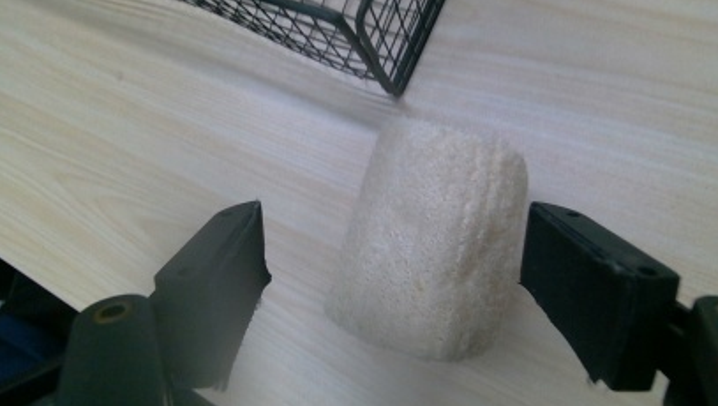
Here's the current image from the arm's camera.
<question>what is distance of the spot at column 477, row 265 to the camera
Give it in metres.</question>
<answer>Close to 0.128 m.</answer>
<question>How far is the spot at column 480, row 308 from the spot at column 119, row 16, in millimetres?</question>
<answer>Straight line: 283 mm.</answer>
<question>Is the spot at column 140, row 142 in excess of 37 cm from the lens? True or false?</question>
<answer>False.</answer>
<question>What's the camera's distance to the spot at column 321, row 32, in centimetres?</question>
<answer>19.8 cm from the camera.</answer>
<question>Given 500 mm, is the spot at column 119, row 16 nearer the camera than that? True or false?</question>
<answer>True.</answer>
